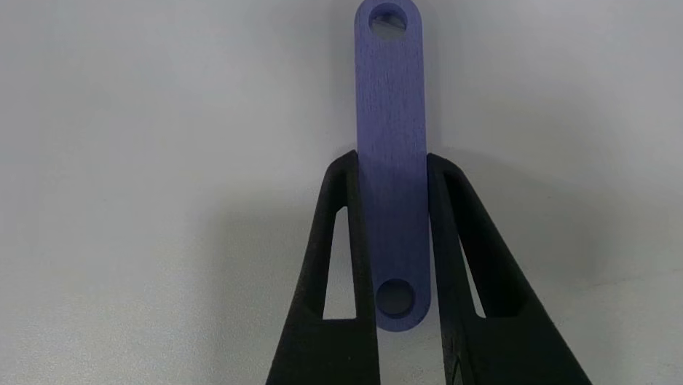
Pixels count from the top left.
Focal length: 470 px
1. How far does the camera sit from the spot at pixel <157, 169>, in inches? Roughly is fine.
5 inches
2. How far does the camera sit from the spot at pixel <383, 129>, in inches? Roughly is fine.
4 inches
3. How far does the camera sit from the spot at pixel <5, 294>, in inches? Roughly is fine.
5 inches
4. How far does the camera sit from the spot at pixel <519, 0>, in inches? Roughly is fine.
5 inches
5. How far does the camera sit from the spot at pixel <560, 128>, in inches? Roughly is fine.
5 inches
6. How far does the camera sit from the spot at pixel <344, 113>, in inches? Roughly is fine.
5 inches
